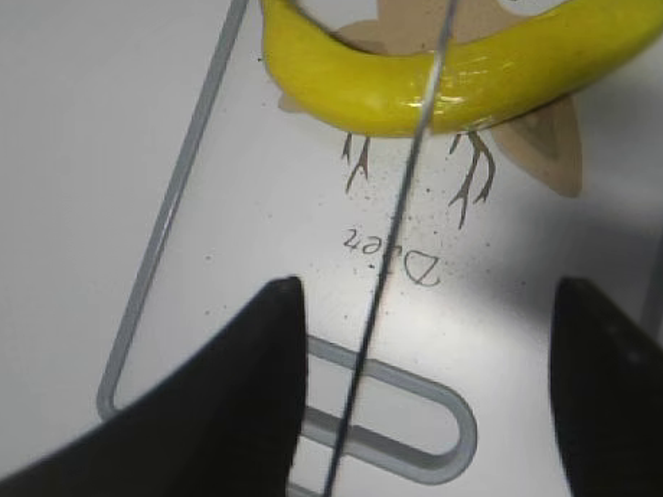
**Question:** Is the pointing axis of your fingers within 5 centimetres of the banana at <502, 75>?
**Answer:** yes

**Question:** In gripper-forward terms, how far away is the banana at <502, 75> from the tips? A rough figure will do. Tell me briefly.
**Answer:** The approach depth from the fingertips to the banana at <502, 75> is about 0.17 metres.

